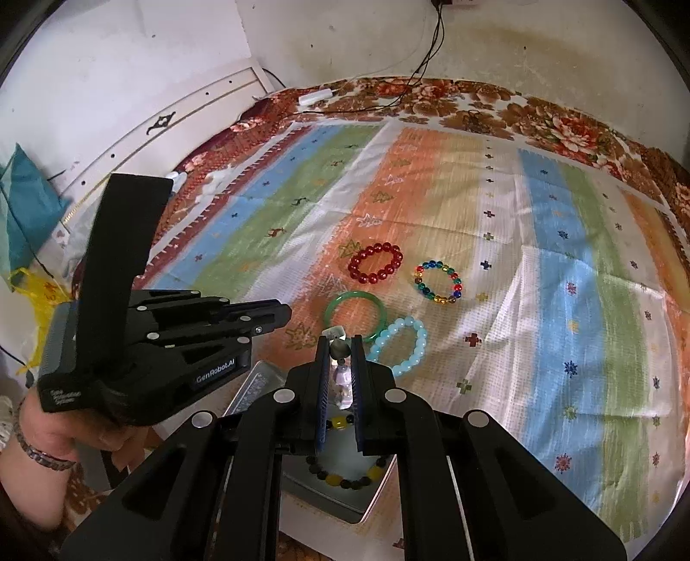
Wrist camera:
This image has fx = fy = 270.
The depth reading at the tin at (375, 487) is 18.6cm.
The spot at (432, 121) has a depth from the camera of 65.0cm.
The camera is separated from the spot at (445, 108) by 68.4cm.
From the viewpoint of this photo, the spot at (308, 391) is 8.1cm away.
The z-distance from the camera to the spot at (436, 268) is 34.0cm.
